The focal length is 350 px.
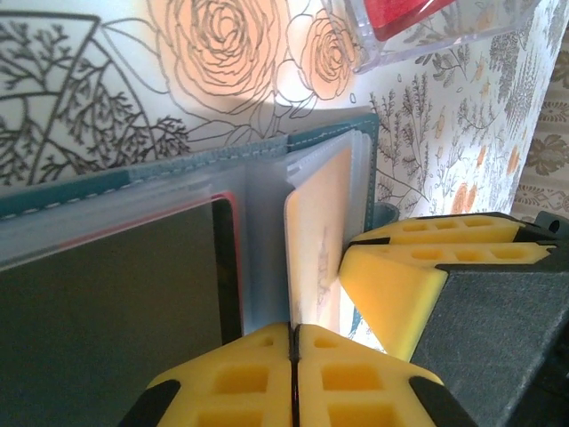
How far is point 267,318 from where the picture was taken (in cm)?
10.4

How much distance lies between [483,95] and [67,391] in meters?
0.295

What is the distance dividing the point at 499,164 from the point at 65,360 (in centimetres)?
42.0

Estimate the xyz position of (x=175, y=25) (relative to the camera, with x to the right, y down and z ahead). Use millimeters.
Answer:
(-23, -38, 69)

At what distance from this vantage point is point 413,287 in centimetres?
10.2

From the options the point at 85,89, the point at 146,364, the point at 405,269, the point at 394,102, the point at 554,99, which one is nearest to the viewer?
the point at 85,89

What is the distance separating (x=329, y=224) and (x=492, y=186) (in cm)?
34.6

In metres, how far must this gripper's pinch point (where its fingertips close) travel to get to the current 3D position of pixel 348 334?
0.085

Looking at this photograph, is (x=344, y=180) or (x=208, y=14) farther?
(x=344, y=180)

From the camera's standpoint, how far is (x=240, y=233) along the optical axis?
0.314 ft

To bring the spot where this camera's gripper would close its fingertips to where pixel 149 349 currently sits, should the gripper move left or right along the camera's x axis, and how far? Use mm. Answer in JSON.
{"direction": "left", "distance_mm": 35}

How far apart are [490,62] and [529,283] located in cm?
21.8

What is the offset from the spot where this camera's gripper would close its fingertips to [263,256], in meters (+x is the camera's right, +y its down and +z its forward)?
(-0.009, -0.022, 0.004)

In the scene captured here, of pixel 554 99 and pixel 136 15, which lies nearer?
pixel 136 15

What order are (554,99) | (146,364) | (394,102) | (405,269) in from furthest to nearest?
(554,99) → (394,102) → (405,269) → (146,364)

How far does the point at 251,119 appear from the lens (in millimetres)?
91

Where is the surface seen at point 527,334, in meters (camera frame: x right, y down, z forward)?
(0.067, 0.034, 0.096)

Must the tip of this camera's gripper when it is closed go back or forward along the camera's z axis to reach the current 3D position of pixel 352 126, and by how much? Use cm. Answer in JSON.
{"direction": "forward", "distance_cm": 3.2}

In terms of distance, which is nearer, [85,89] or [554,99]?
[85,89]

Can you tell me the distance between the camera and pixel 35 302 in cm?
6.1

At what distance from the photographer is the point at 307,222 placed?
0.308ft

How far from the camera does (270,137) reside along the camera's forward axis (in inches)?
3.87

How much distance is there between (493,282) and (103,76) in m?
0.105

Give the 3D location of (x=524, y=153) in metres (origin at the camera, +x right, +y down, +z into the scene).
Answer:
(0.353, -0.090, 0.510)

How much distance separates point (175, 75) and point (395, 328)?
0.094 meters

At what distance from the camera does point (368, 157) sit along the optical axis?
5.51 inches

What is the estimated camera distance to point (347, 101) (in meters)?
0.123
